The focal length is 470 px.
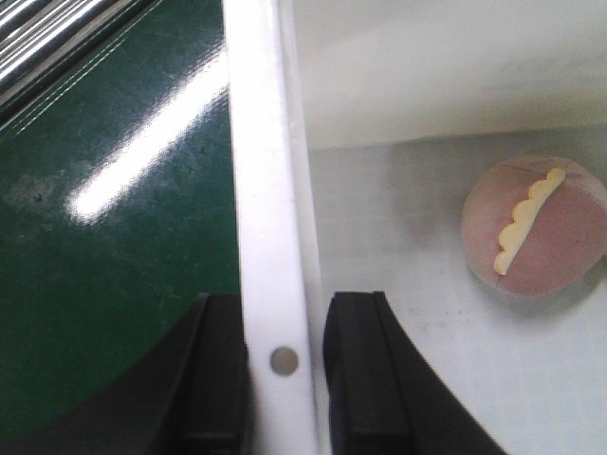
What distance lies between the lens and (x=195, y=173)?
0.38m

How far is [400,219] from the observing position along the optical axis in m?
0.33

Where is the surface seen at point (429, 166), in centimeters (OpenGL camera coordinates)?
(9.9, 2.9, -34.0)

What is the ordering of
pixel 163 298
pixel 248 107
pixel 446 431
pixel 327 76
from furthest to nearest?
pixel 163 298 → pixel 327 76 → pixel 248 107 → pixel 446 431

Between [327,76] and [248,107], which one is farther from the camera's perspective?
[327,76]

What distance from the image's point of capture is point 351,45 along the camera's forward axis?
0.20m

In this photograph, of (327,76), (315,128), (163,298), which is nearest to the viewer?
(327,76)

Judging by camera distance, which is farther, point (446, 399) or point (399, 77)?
point (399, 77)

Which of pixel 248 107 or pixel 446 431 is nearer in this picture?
pixel 446 431

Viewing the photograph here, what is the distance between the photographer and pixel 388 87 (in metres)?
0.24

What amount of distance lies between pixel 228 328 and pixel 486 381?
0.858ft

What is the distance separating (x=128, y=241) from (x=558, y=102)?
1.053 ft

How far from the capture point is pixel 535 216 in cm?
25.9

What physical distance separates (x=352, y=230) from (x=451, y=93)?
4.49 inches

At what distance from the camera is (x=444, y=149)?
343 millimetres

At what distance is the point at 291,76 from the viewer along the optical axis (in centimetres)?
12.0

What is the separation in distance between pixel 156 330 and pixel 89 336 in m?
0.05

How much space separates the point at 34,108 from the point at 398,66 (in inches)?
12.56

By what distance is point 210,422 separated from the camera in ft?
0.24

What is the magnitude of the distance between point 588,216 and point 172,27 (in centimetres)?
35.1

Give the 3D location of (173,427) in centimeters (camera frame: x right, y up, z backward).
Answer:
(-1.7, -3.2, -6.8)

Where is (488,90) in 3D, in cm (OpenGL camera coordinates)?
(11.0, 6.5, -26.5)

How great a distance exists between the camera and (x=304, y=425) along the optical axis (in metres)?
0.09
